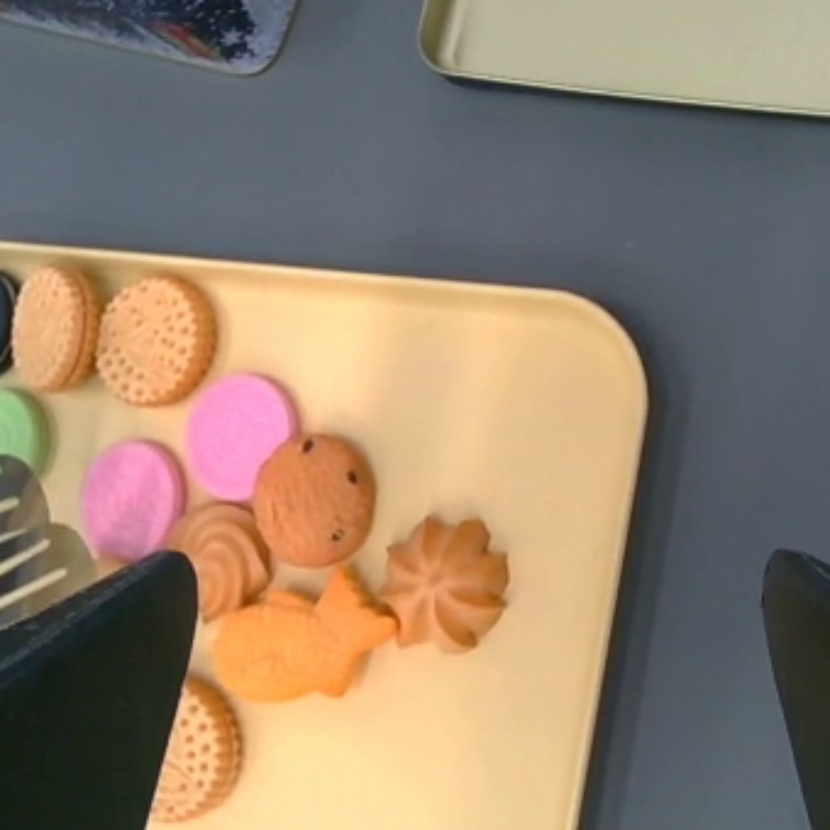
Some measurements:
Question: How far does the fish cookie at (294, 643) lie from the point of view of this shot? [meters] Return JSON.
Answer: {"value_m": 0.308}

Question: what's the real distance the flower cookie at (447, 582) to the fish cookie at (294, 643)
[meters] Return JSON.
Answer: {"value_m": 0.056}

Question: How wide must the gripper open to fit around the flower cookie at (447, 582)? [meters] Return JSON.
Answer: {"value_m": 0.039}

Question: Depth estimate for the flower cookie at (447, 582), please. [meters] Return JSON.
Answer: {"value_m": 0.296}

